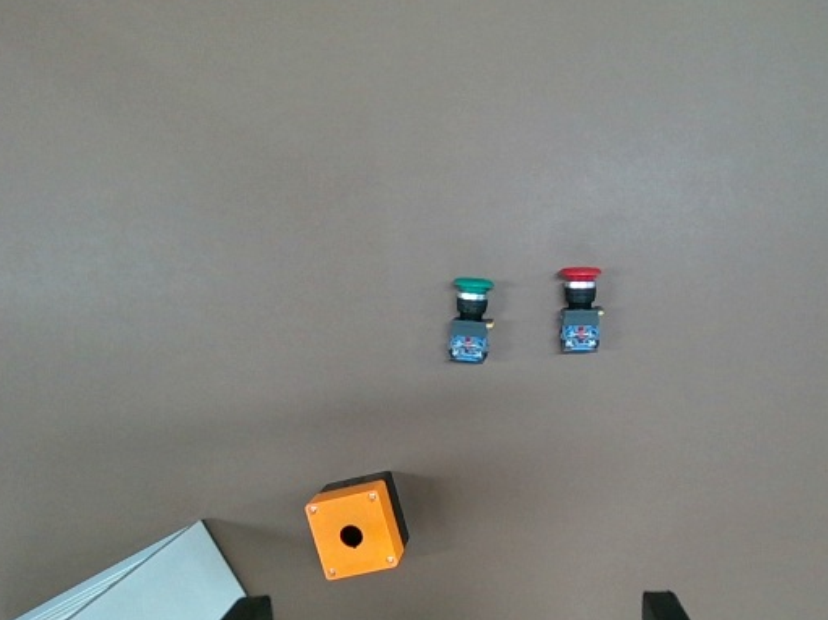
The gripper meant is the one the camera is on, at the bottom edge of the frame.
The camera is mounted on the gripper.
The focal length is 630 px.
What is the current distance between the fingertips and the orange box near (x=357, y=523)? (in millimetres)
448

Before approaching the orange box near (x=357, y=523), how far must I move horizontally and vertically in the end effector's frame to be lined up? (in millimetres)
119 left / 127 down

